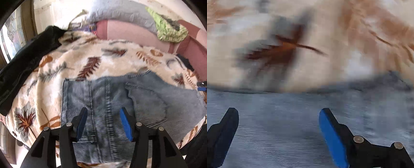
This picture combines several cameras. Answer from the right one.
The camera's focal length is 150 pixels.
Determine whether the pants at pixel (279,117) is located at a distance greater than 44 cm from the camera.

no

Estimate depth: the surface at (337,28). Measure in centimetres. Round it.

Roughly 19 cm.

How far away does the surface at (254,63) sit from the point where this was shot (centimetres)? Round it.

Close to 21 cm.

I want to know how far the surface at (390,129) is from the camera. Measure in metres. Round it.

0.15 m from the camera.

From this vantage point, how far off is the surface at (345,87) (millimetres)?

That's 174 mm.

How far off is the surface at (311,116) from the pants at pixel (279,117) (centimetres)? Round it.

Just about 4 cm.

